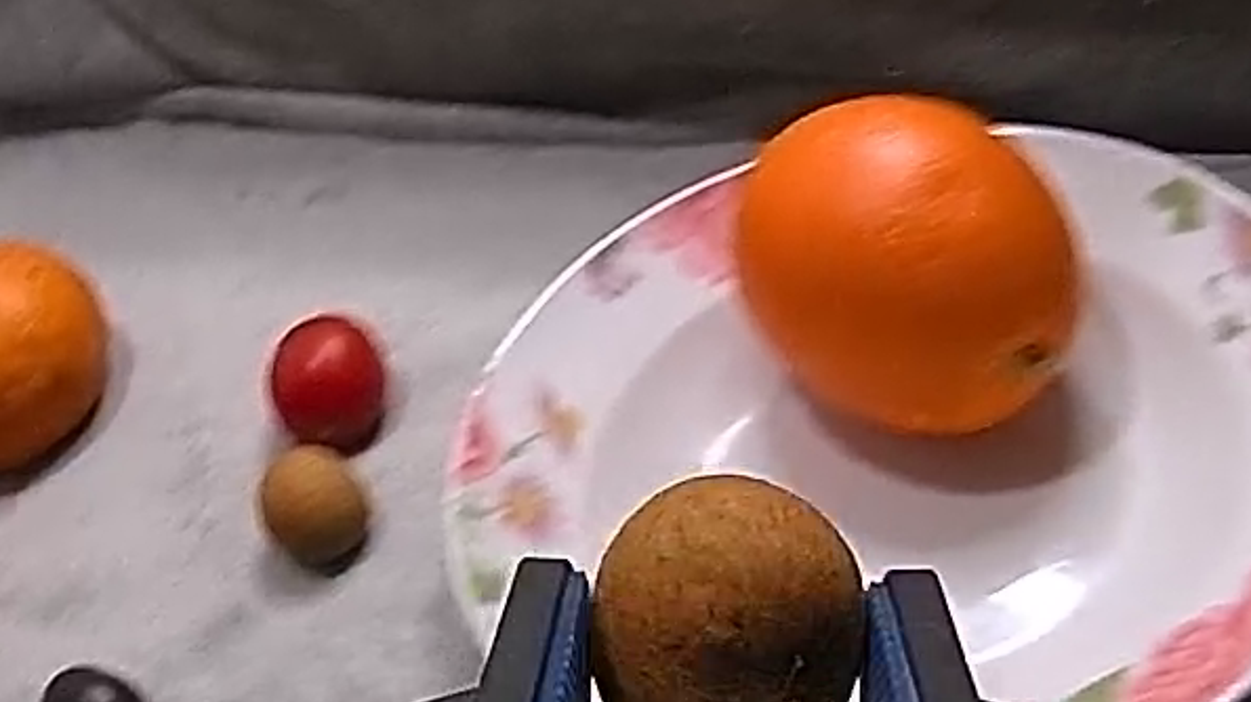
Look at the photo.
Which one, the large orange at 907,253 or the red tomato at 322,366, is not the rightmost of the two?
The red tomato

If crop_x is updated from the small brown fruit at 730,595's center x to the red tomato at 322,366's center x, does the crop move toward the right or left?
Left

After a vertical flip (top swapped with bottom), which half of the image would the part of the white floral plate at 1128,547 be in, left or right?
Right

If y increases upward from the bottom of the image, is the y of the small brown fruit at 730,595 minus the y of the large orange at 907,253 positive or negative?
Negative

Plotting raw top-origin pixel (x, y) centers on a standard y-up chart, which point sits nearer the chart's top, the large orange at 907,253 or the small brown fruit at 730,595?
The small brown fruit

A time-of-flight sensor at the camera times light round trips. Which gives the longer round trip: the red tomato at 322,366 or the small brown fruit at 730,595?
The red tomato

